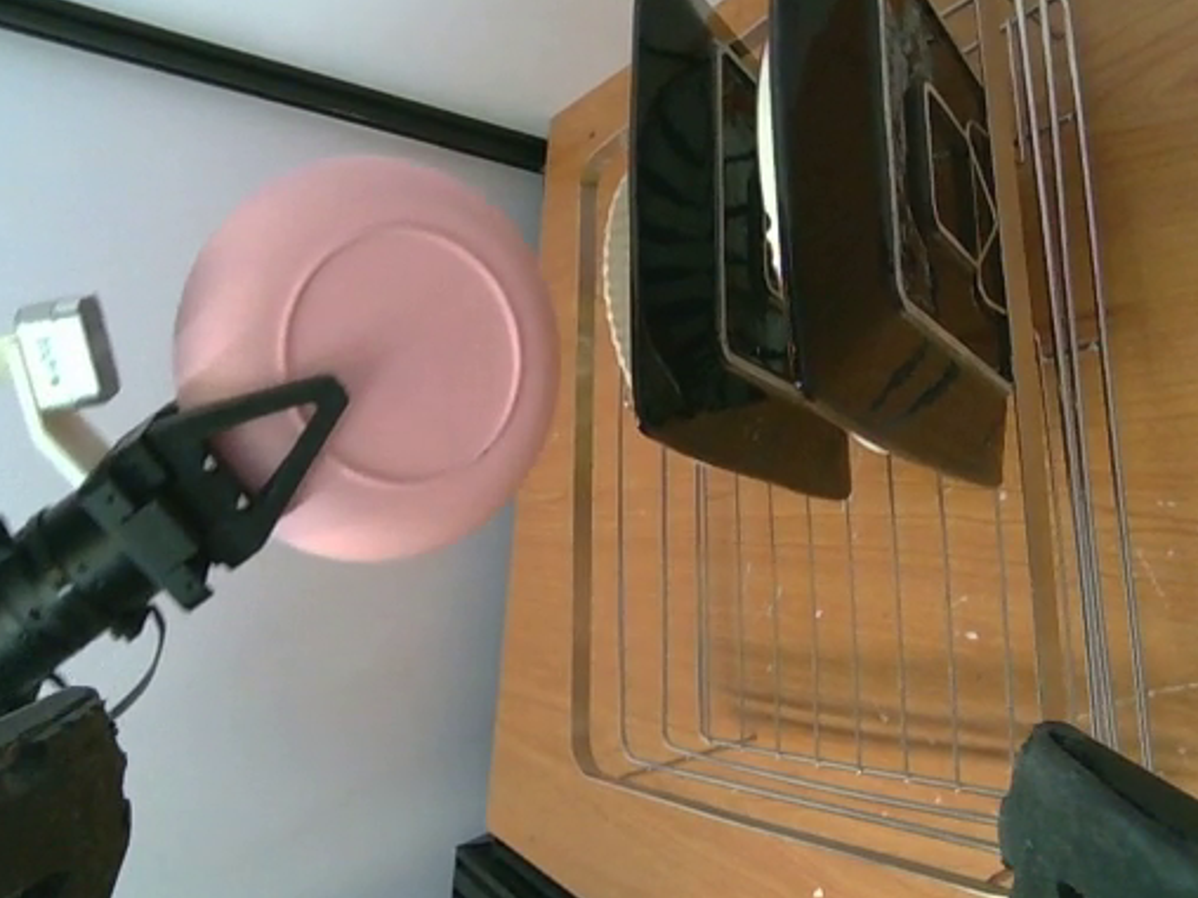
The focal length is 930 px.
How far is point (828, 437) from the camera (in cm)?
45.3
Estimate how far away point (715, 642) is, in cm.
62.2
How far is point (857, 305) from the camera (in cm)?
27.7
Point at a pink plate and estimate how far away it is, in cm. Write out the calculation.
Position in the image: (369, 272)
Endpoints: (260, 195), (492, 513)
Apparent size = sqrt((492 - 260)^2 + (513 - 195)^2) = 394 px
Physical size: about 18.4 cm
Depth = focal length * physical size / apparent size = 930 * 18.4 / 394 = 43.4 cm
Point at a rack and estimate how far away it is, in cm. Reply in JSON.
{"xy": [810, 672], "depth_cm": 54.7}
